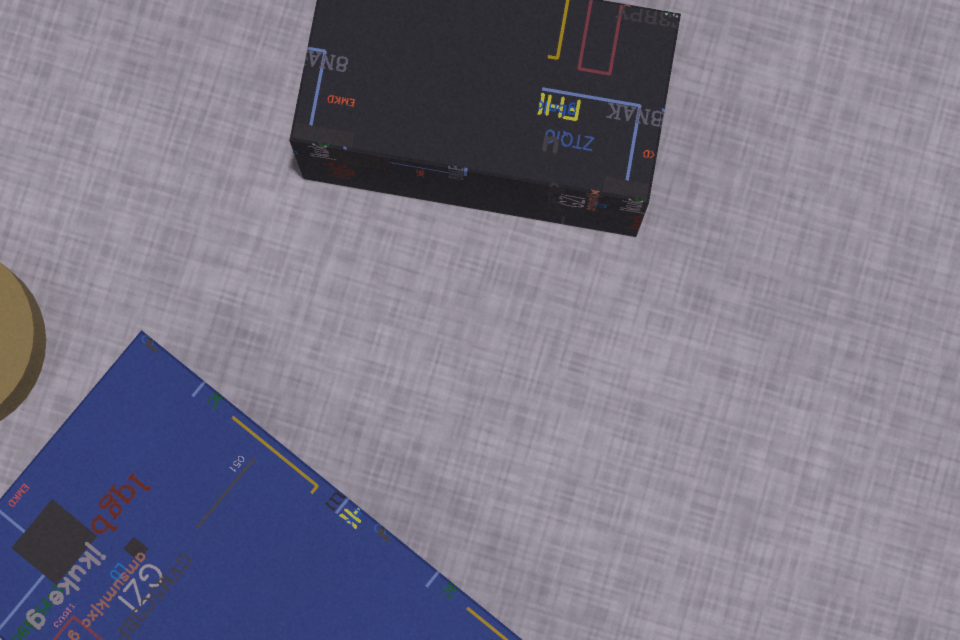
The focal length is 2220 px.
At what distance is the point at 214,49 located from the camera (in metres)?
0.672

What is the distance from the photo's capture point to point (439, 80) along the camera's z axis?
61.7 cm

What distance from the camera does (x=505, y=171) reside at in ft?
2.013

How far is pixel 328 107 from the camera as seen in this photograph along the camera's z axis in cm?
61.6

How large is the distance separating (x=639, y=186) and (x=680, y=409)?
0.078 meters

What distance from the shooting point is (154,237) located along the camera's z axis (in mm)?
664

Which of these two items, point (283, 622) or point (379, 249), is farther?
point (379, 249)

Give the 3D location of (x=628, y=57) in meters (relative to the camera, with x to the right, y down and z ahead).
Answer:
(0.041, -0.073, 0.618)

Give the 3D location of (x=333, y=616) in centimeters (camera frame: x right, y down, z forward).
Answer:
(-4.0, 8.1, 60.8)

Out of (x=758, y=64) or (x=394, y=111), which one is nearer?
(x=394, y=111)

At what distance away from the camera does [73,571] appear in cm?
61.0

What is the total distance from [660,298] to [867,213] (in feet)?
0.221

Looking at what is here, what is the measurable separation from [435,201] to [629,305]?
0.066 meters

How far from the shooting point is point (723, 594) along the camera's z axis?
0.648 m

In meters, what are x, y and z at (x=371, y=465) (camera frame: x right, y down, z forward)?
(-0.032, 0.043, 0.653)

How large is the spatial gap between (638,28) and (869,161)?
93 mm

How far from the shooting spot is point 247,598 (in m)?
0.609

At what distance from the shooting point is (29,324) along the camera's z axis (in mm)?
640

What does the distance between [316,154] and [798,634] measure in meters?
0.197

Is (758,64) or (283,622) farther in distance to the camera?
(758,64)
